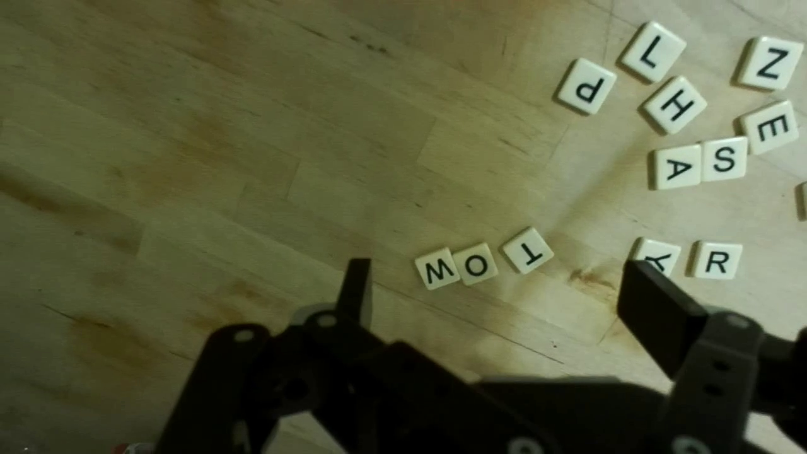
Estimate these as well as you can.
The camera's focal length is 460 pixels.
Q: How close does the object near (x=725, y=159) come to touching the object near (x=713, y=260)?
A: 0.031m
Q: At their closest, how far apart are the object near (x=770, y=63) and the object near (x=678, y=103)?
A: 0.014m
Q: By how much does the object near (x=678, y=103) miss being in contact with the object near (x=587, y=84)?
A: 0.017m
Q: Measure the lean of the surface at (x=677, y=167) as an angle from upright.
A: 89 deg
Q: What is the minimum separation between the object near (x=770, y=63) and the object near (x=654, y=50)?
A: 0.026m
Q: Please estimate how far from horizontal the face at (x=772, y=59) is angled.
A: 1 deg
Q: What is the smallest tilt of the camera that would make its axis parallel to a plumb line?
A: 20 deg
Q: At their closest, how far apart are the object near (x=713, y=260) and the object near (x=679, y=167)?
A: 0.030m
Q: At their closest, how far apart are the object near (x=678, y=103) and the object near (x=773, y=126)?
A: 0.017m
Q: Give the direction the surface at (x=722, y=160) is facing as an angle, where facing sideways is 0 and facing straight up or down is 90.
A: 88 deg
